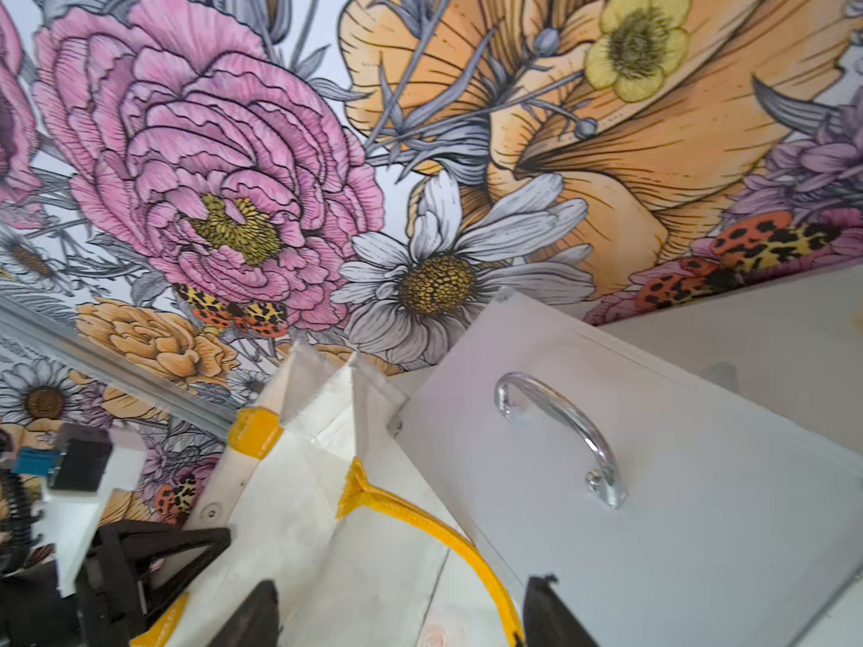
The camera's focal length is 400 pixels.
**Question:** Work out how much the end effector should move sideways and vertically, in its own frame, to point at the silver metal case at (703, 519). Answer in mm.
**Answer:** It's 150 mm right and 64 mm down in the gripper's frame.

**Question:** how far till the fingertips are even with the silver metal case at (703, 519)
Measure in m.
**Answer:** Roughly 0.084 m ahead of the tips.

